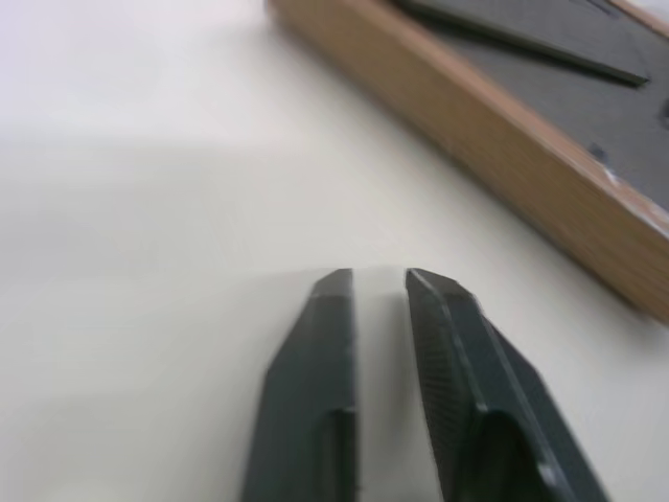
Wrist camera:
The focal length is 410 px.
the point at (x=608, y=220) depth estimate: 0.105 m
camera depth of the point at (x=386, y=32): 0.123 m
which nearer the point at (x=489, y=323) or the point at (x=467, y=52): the point at (x=489, y=323)
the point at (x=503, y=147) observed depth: 0.113 m
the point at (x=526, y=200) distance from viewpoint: 0.117 m
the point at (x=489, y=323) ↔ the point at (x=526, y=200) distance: 0.059 m
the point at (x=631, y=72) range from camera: 0.167 m
